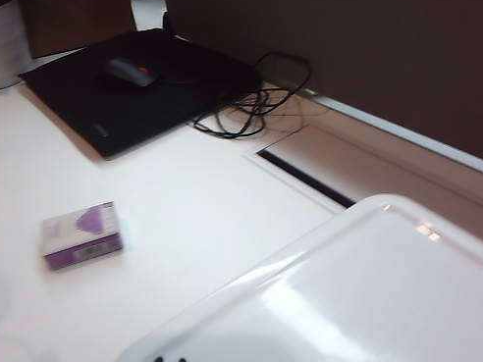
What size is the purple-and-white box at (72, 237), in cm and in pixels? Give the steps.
Actual size ≈ 7.6 cm
Opposite edges: (42, 246), (117, 225)
Size in the image = √((117 - 42)² + (246 - 225)²) = 78 px
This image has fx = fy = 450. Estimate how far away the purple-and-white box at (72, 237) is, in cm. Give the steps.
Distance = focal length · actual size / size in the image = 450 · 7.6 / 78 = 43.8 cm
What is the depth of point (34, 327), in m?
0.404
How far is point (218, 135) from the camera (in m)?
0.612
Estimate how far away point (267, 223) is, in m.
0.468
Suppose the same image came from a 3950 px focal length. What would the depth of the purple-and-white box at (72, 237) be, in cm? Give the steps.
Distance = focal length · actual size / size in the image = 3950 · 7.6 / 78 = 384.9 cm
